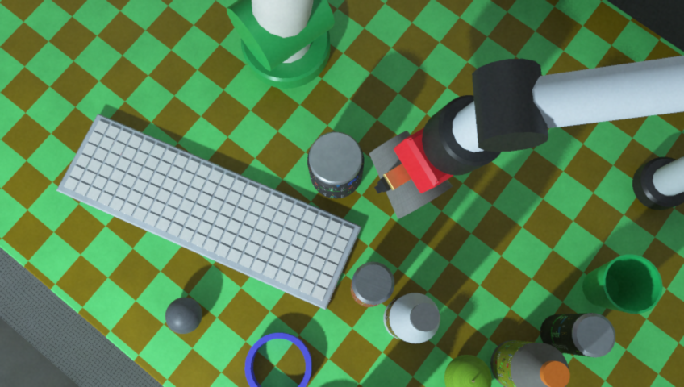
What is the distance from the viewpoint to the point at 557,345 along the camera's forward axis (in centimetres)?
82.2

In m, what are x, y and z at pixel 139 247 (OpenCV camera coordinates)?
(-0.298, 0.079, 0.912)

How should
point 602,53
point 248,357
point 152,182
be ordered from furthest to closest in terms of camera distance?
point 602,53
point 152,182
point 248,357

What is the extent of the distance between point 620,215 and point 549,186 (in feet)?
0.365

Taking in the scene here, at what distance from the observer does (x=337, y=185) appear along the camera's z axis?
0.844 meters

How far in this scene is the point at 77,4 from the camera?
3.250ft

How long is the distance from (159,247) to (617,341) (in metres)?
0.673

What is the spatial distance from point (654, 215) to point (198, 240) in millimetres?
672

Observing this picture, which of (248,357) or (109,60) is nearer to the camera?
(248,357)

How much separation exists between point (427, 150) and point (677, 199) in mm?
484

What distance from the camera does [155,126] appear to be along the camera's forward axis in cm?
94.9

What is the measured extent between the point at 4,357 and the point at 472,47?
114.8 cm

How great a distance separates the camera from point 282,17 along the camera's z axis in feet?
2.479

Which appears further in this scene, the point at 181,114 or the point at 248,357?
the point at 181,114

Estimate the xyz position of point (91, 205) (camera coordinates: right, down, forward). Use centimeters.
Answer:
(-36.7, 1.8, 91.2)

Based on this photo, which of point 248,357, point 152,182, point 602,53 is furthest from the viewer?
point 602,53

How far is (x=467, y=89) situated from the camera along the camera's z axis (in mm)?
961

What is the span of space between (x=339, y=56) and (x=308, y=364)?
468mm

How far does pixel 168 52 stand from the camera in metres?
0.974

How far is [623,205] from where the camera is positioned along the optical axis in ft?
3.030

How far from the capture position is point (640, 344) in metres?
0.882

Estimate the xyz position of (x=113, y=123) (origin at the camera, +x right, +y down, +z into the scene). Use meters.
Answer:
(-0.344, -0.105, 0.936)
